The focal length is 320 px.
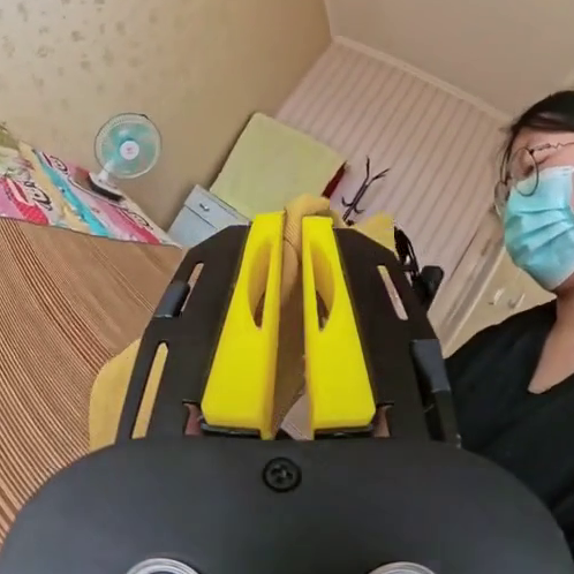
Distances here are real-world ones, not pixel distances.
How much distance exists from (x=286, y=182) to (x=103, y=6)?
220.1cm

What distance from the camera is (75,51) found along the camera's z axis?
1.330 metres

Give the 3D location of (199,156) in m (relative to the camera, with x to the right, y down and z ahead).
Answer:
(-0.872, -1.257, 2.939)

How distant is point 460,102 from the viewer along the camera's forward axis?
9.481 ft

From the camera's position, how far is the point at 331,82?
3.216 meters

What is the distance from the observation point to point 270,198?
3.080 meters

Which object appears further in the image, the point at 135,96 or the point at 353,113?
the point at 353,113

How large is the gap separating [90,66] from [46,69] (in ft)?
0.997

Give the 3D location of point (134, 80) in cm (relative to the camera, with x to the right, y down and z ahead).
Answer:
(-110.4, -139.4, 181.4)

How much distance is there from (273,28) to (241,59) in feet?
1.603

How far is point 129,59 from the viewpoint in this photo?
65.61 inches

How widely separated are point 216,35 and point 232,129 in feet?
3.498

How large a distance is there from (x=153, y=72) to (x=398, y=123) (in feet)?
8.252

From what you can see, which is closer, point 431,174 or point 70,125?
point 70,125

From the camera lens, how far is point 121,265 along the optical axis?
121.6 cm

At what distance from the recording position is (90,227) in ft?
4.297

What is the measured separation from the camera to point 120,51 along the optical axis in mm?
1568

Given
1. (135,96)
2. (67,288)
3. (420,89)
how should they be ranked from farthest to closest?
(420,89) > (135,96) > (67,288)

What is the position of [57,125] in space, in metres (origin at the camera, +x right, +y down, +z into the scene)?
(-1.478, -0.939, 1.568)

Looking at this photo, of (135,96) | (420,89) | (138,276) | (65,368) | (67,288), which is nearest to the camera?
(65,368)

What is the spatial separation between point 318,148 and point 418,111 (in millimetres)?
1262

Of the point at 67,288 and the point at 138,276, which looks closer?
the point at 67,288

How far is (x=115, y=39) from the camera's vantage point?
4.849 ft
